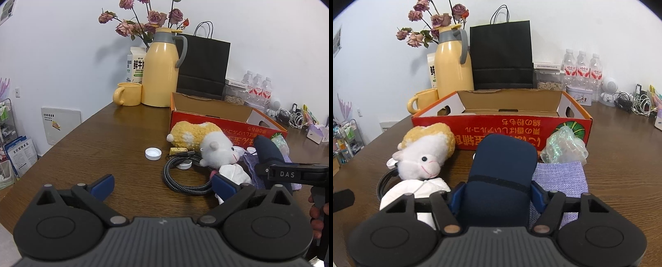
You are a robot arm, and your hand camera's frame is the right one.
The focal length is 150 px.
[INFO] depth reading for the spot at pixel <383, 144>: 33.6 cm
[INFO] depth reading for the spot at pixel <370, 125>: 109.0 cm
[INFO] depth reading for the plush sheep at <423, 154>: 17.2 cm
